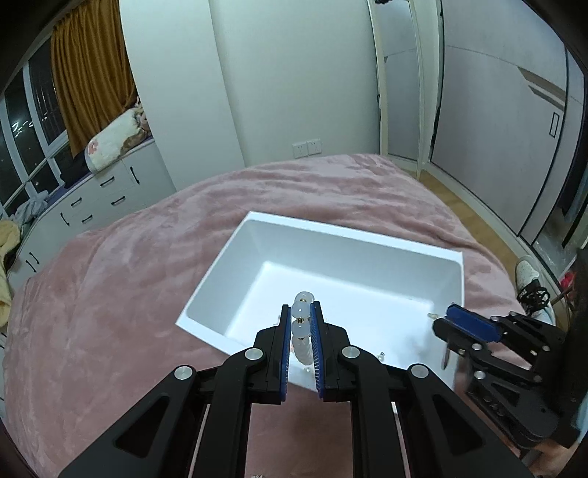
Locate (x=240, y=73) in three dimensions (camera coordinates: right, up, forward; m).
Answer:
(-0.264, 0.846, 0.791)

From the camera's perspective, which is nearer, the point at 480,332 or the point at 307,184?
the point at 480,332

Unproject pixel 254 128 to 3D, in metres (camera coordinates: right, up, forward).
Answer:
(-0.216, 0.647, 1.029)

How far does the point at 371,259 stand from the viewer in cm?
27.2

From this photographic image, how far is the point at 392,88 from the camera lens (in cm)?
116.4

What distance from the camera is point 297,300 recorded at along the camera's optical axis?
126 mm

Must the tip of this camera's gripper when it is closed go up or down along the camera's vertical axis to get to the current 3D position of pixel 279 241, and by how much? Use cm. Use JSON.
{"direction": "up", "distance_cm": 5.2}

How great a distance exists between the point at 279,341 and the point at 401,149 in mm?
1792

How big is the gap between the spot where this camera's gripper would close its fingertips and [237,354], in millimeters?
57

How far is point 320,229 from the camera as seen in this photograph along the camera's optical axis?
275 mm

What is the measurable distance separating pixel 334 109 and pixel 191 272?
117.0 cm

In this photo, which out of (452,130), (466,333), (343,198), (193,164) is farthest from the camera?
(452,130)

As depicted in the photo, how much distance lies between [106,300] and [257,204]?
394 millimetres

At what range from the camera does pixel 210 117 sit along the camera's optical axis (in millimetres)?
830

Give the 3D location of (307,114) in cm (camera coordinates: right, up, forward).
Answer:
(5.9, 75.7, 106.6)

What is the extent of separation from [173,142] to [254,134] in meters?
0.43

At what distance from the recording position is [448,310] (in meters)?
0.17

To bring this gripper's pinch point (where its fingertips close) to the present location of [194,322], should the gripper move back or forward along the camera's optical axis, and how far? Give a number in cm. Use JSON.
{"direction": "forward", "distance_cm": 9.0}

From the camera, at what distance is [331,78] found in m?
0.93

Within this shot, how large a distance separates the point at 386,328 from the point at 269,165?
0.48 metres

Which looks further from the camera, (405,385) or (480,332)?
(480,332)

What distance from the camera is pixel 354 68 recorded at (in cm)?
90.2

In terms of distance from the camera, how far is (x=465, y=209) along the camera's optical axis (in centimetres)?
122.9

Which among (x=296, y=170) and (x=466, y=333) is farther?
(x=296, y=170)

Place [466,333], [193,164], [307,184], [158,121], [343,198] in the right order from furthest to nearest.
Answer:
[193,164] > [158,121] > [307,184] > [343,198] > [466,333]

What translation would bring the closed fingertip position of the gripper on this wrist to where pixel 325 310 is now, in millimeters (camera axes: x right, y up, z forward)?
(42, -46, 182)

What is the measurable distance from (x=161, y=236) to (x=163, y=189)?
3.550ft
